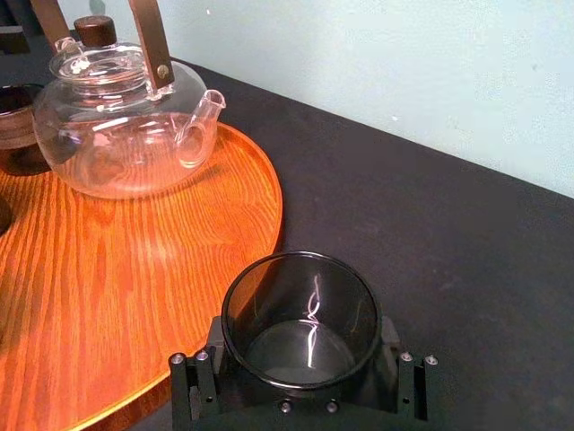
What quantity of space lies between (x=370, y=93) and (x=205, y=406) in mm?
347

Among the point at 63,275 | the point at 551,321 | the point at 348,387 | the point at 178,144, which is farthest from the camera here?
the point at 178,144

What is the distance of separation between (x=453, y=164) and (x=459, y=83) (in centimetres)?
7.3

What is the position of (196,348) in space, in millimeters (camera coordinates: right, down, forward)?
(-51, 70, 194)

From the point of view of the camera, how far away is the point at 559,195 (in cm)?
29.9

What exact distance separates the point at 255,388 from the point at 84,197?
0.241m

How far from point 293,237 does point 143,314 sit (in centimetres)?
11.5

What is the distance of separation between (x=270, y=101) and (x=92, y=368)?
361 mm

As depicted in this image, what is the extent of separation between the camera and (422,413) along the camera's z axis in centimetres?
13.6

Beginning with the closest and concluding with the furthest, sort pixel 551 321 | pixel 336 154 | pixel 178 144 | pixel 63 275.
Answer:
pixel 551 321, pixel 63 275, pixel 178 144, pixel 336 154

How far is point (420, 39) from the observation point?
321 mm

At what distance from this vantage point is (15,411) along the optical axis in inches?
6.84

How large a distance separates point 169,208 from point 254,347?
150 mm

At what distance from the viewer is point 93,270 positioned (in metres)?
0.241

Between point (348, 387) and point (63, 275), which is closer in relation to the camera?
point (348, 387)

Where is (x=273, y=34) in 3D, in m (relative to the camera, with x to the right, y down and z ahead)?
(-0.018, -0.227, 0.427)

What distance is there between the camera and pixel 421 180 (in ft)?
1.043

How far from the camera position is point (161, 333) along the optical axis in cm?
20.4

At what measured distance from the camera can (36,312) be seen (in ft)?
0.710

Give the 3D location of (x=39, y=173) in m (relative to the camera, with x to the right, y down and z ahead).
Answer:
(-0.236, -0.045, 0.330)

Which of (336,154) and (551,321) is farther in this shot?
(336,154)

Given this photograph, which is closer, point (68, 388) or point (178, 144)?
point (68, 388)

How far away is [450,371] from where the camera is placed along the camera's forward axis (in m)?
0.189
